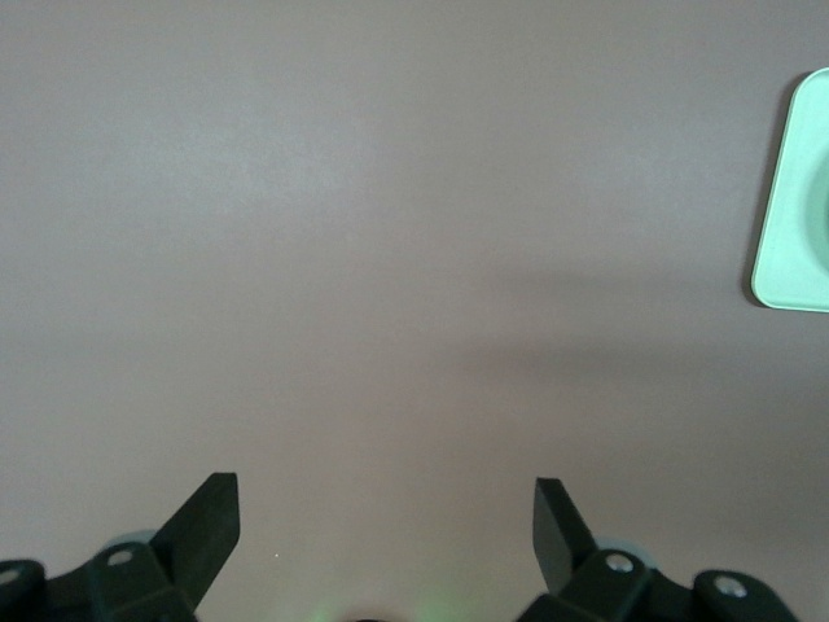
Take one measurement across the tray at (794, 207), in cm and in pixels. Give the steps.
Physical span ≈ 23.4 cm
Edge pixels: (790, 103), (790, 309)
Span in pixels = 309 − 103 = 206 px
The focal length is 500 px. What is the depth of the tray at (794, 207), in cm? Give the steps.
Depth = focal length × physical span ÷ span in pixels = 500 × 23.4 ÷ 206 = 56.8 cm
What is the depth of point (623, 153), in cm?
56.6
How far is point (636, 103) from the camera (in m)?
0.556
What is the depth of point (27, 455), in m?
0.636
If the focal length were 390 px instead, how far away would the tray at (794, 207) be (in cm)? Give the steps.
Depth = focal length × physical span ÷ span in pixels = 390 × 23.4 ÷ 206 = 44.3 cm
